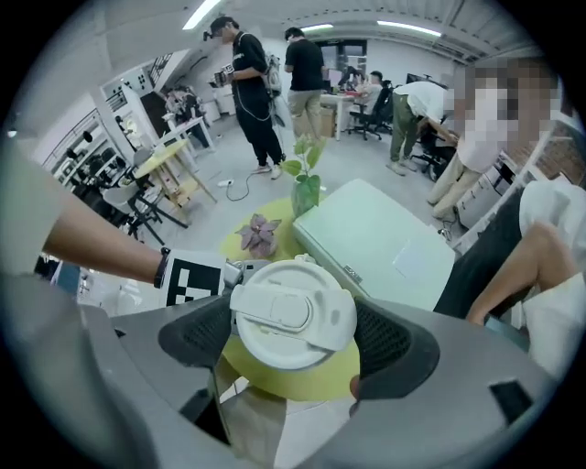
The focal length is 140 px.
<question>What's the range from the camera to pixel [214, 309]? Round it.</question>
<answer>I'd estimate 0.07 m.</answer>
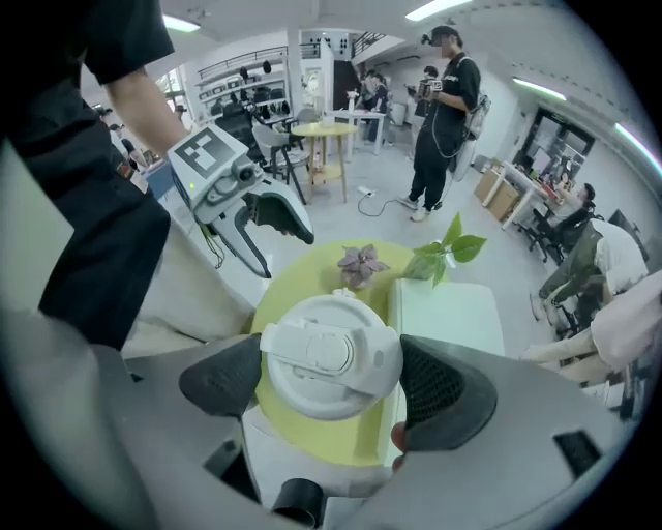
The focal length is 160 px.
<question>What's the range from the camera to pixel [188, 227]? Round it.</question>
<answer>I'd estimate 1.64 m.</answer>
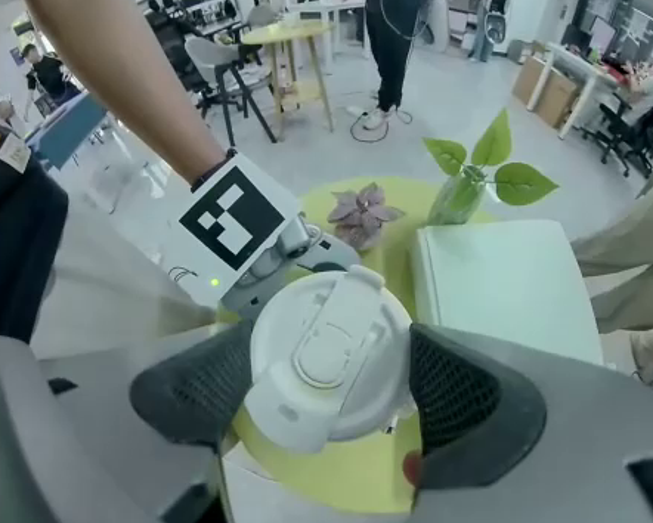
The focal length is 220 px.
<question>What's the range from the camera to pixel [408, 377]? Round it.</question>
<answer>I'd estimate 0.09 m.</answer>
